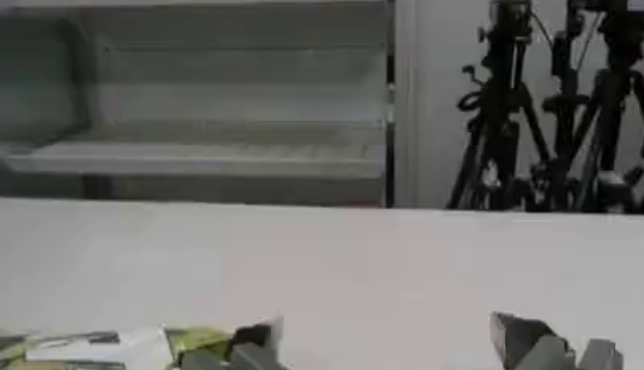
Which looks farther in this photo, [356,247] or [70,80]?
[70,80]

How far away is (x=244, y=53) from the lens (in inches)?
59.47

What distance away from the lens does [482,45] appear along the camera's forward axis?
1484 mm

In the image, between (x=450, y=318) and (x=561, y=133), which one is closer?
(x=450, y=318)

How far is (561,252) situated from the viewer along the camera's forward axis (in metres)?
0.542

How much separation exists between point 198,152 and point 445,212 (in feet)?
2.524

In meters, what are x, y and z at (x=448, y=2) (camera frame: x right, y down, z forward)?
(0.359, -0.512, 1.486)

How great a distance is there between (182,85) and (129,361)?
1.262 meters

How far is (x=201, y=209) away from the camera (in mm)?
728

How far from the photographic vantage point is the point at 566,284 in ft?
1.557

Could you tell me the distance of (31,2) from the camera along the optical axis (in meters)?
1.220

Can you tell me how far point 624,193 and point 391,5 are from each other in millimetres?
731

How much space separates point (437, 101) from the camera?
1.538 metres

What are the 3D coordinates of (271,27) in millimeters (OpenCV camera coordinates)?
(-131, -421, 1478)

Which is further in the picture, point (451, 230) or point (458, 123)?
point (458, 123)

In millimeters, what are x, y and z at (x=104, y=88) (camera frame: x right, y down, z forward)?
(-624, -276, 1622)

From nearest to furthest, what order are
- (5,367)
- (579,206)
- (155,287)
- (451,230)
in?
(5,367) < (155,287) < (451,230) < (579,206)

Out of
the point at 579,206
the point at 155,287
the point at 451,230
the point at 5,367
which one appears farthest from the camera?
the point at 579,206

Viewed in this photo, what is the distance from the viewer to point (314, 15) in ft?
4.742

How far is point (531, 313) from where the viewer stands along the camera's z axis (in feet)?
1.423

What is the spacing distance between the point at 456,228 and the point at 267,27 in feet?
3.386

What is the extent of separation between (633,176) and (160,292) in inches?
46.54

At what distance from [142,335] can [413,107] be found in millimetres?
1208
